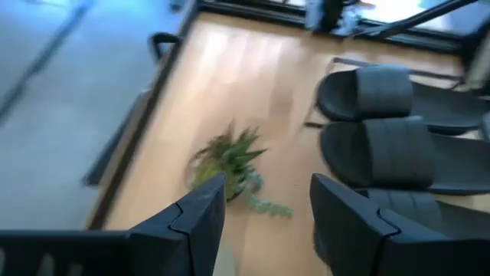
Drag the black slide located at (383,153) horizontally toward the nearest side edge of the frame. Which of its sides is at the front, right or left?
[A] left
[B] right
B
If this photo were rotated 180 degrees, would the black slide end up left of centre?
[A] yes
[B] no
A
